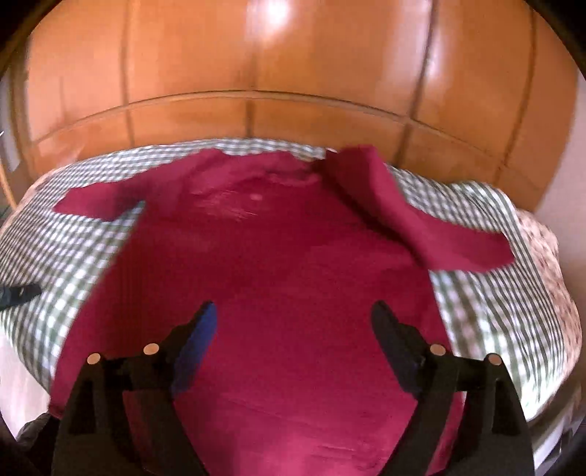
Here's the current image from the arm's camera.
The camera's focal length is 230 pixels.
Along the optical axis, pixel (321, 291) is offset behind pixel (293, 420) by 0.087 m.
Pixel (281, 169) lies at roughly 0.384 m from the camera.
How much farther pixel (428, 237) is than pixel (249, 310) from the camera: 0.076 m.
